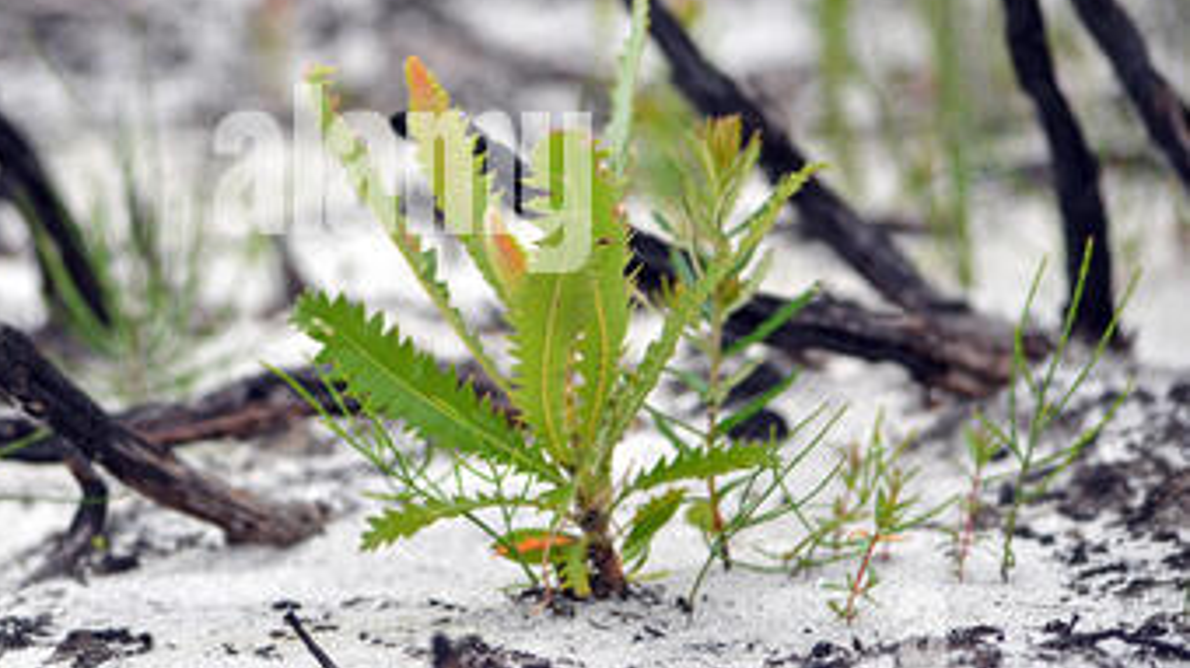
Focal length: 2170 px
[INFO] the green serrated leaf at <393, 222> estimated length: 13 cm
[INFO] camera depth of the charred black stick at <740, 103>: 90 cm
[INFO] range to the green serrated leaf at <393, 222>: 74 cm
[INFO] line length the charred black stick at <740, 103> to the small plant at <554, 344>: 22 cm
